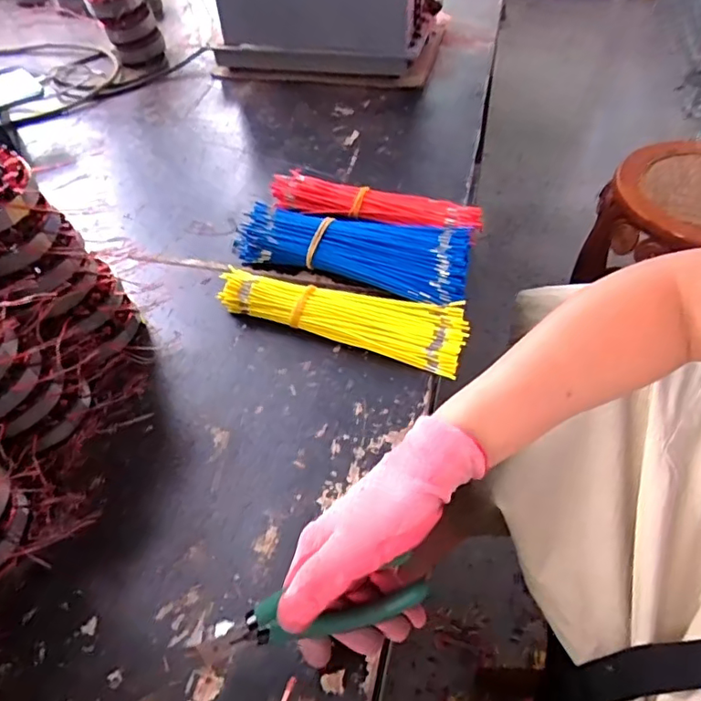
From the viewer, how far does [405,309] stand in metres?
0.521

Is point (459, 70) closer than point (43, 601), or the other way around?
point (43, 601)

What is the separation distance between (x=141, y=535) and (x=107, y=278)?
0.227m

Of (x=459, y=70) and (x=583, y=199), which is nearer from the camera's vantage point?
(x=459, y=70)

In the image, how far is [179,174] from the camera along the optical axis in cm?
72.1

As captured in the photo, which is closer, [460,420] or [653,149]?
[460,420]

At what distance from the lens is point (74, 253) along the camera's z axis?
441 mm

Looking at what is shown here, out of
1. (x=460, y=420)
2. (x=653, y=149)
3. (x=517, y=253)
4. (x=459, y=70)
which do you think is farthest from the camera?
(x=517, y=253)

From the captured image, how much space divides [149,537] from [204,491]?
5.0cm

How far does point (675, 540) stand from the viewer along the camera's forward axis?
0.453 m

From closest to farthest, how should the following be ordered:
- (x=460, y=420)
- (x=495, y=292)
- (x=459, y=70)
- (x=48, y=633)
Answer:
1. (x=460, y=420)
2. (x=48, y=633)
3. (x=459, y=70)
4. (x=495, y=292)

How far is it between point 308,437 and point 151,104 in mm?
633

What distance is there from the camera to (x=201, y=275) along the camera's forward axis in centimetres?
59.3

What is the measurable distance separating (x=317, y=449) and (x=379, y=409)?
6.3 centimetres

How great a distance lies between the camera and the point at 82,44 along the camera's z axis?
990 mm

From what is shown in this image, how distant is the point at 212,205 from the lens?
667 millimetres

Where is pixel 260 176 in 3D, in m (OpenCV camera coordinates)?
(-0.115, -0.223, 0.710)

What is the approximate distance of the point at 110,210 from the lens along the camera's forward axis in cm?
67.3

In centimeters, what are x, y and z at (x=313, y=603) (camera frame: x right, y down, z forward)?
(-2.0, 13.6, 29.7)

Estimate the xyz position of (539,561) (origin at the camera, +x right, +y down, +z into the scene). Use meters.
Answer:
(0.165, 0.184, 0.484)

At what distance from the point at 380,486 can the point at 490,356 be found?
0.992 metres

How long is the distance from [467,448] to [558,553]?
228mm

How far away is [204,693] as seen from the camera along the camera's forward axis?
13.58 inches
